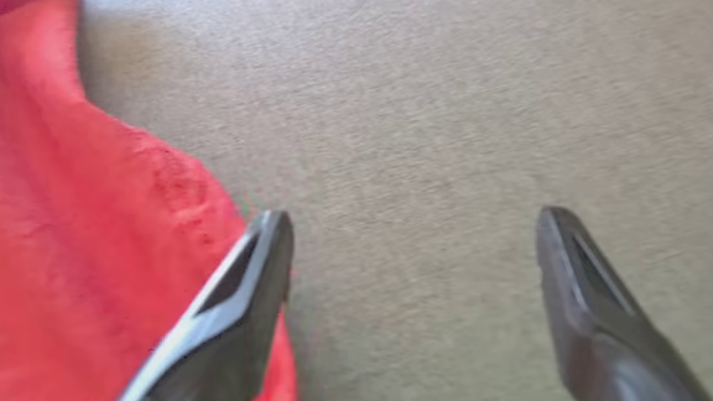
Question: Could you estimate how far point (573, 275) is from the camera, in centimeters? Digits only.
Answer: 8.5

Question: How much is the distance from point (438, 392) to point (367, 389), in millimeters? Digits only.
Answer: 18

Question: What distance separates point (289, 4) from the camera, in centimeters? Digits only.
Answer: 26.8

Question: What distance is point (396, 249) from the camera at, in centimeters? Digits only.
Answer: 18.6

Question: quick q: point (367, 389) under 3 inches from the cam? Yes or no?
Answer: No.

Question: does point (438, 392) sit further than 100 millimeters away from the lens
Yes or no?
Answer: Yes.

